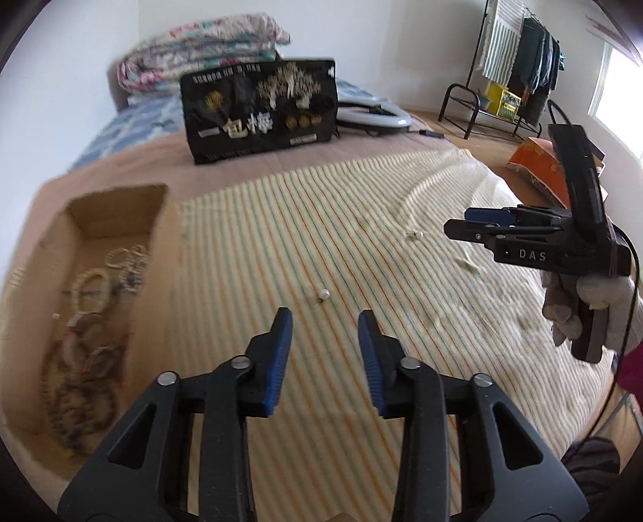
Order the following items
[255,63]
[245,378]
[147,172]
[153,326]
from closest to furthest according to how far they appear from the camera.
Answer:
[245,378], [153,326], [255,63], [147,172]

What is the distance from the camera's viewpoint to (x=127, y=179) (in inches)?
11.75

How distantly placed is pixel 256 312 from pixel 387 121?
1.373 ft

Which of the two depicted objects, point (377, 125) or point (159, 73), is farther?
point (159, 73)

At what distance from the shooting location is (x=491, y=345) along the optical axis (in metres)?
0.18

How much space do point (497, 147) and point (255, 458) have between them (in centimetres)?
231.0

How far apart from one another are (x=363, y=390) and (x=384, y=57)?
196.2 cm

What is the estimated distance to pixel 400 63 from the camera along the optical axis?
1395 mm

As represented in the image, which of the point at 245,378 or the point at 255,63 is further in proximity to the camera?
the point at 255,63

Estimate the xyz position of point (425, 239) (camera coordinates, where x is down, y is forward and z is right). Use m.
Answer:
(-0.016, 0.260, 0.116)

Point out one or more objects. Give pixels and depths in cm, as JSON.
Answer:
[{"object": "cardboard box", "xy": [121, 213], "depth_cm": 19.9}]

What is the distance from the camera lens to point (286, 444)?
0.13 metres

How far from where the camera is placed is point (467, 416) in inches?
2.25

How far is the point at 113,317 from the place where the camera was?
0.16 meters

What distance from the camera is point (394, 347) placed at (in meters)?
0.09

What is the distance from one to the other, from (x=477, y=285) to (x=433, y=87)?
2151 millimetres

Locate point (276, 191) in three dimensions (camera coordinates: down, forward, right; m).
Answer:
(-0.074, 0.287, -0.055)

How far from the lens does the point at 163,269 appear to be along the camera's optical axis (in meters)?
0.17
